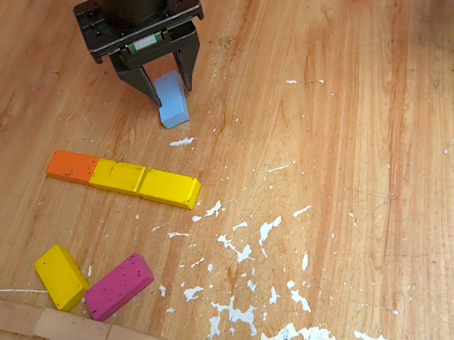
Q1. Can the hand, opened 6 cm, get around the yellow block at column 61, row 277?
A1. Yes.

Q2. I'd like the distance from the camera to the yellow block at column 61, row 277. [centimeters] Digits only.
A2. 32.5

